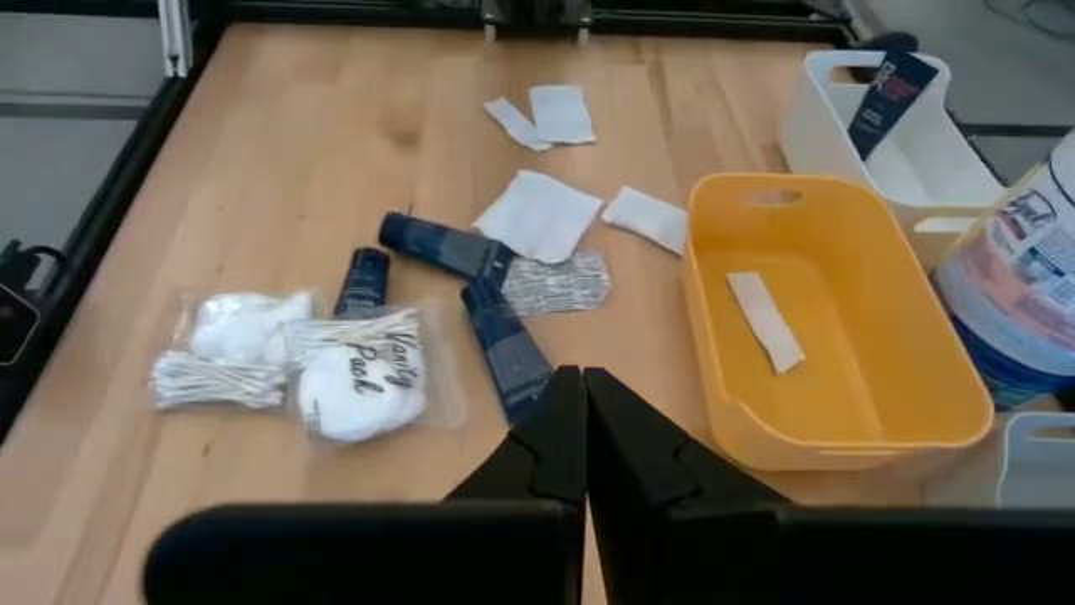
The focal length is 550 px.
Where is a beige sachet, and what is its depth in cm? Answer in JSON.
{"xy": [765, 320], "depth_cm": 40.9}
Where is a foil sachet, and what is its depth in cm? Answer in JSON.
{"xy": [555, 281], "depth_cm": 42.6}
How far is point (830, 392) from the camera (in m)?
0.382
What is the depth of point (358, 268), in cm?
39.3
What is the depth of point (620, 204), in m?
0.478
